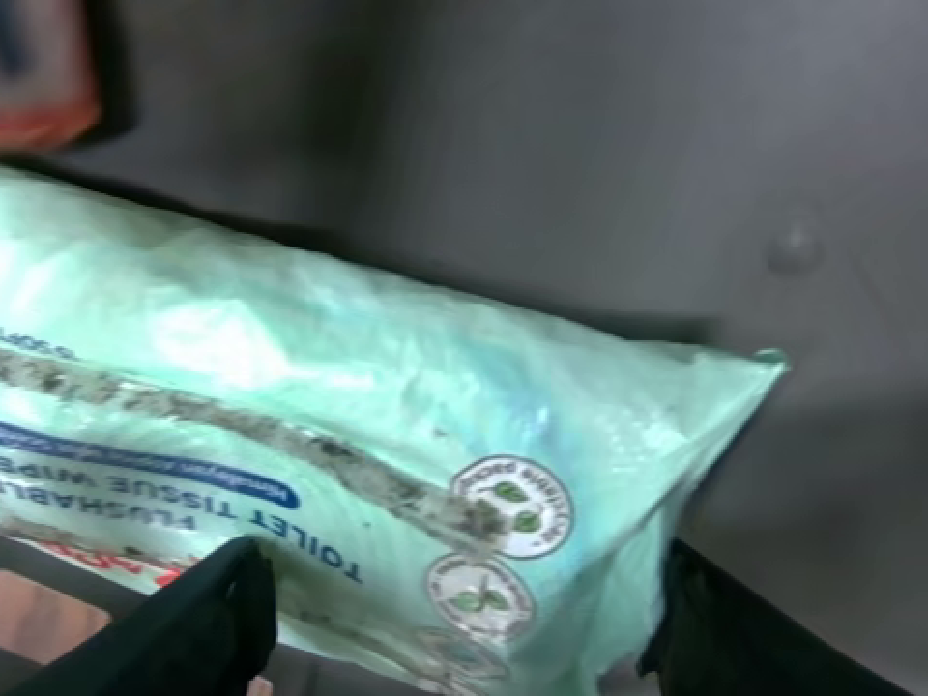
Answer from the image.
Homework: in the wrist camera image, how far above or below the gripper axis is the green plastic bag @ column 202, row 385? Round it. Tell me briefly.
Should be 3 centimeters up.

Is the green plastic bag positioned to the left or right of the gripper in this frame? Tell me briefly.
Going by the photo, left.

How far away does the green plastic bag sit from the point where this was shot? Round it. Tell me briefly.
About 8 centimeters.

